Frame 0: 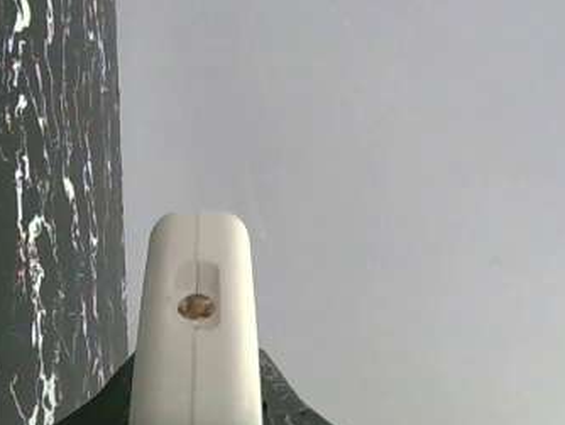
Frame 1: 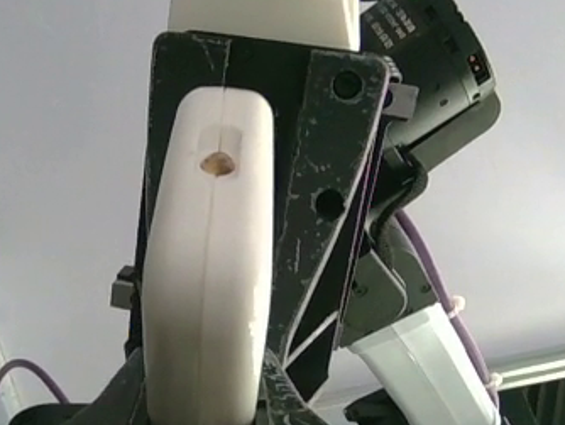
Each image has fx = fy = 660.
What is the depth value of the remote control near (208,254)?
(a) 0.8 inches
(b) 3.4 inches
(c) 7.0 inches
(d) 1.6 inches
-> b
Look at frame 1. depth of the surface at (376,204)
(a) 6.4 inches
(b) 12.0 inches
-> b
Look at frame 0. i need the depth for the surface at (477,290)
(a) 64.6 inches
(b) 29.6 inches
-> b
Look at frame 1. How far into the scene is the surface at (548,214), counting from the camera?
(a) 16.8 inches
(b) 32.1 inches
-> b
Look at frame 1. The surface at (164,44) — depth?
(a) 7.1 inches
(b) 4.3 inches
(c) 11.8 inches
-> a
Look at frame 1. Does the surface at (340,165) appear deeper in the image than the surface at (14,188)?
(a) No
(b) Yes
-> a
